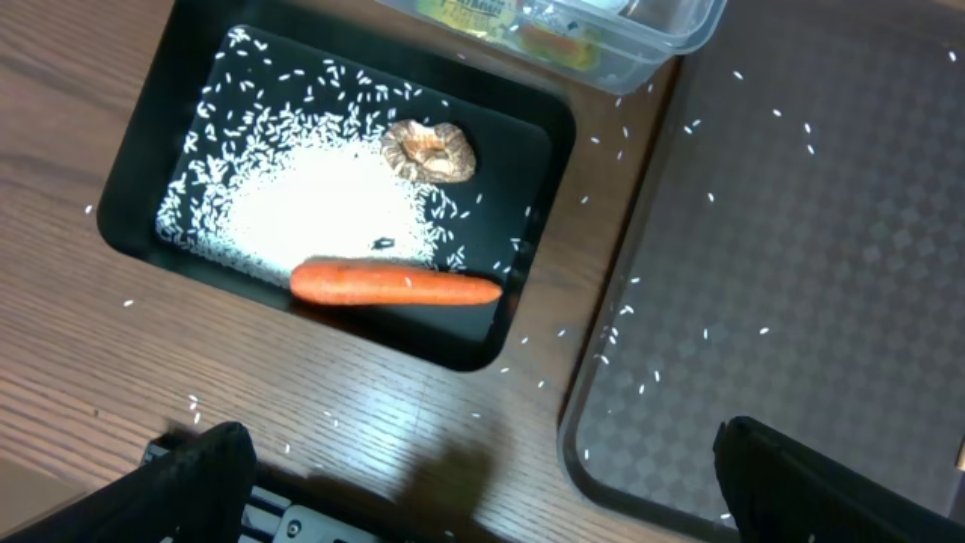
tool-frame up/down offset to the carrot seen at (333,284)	down: 7.5 centimeters
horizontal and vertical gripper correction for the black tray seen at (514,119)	right: 2.0 centimeters, then up: 1.6 centimeters
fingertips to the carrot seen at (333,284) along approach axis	21.2 centimeters
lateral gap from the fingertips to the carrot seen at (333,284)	left: 9.9 centimeters
